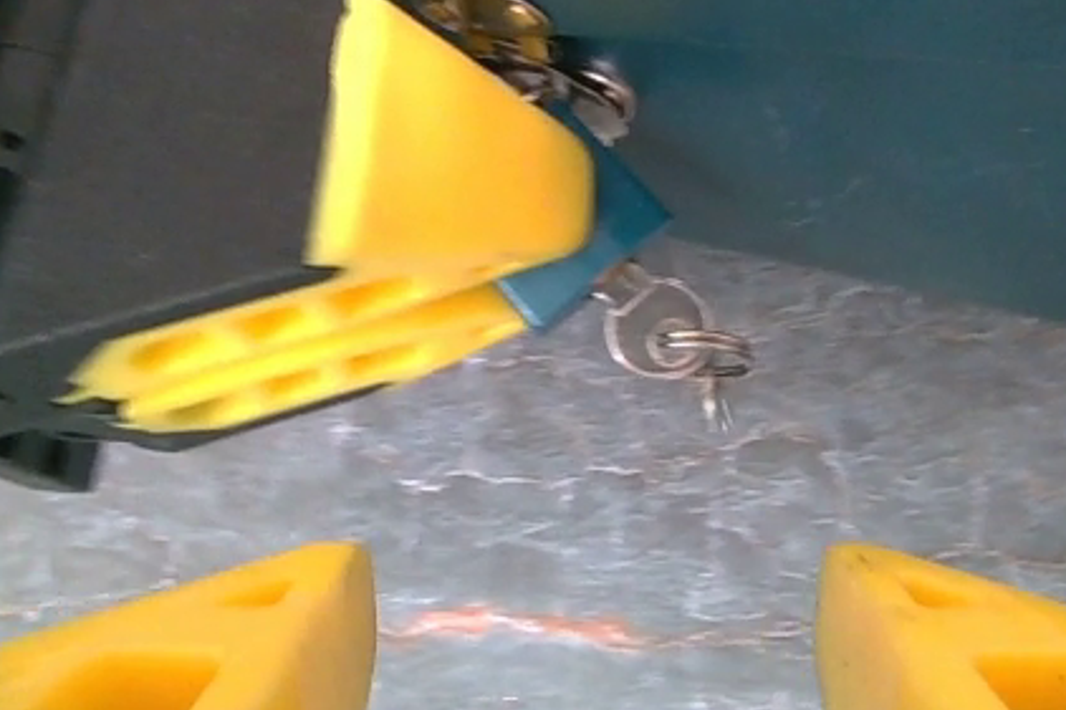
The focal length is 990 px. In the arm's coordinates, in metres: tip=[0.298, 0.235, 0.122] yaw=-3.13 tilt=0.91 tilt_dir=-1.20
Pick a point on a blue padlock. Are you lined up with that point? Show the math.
Blue padlock: pixel (546, 291)
Spot straight below the gripper: (836, 600)
Gap right in the picture ≈ -0.015 m
Gap up in the picture ≈ 0.036 m
Picture right, in the arm's axes = (cos(yaw), sin(yaw)) = (cos(-3.13), sin(-3.13)) = (-1.000, -0.012)
Picture up, in the arm's axes = (-sin(yaw), cos(yaw)) = (0.012, -1.000)
Move = gap right · picture right + gap up · picture up = -0.015 · (-1.000, -0.012) + 0.036 · (0.012, -1.000) = (0.015, -0.036) m
Goal = tip + move = (0.298, 0.235) + (0.015, -0.036) = (0.313, 0.199) m
Length of the move = √(0.015² + (-0.036)²) = 0.039 m
Lined up (within 0.02 m)? 0.039 ≥ 0.02, so no
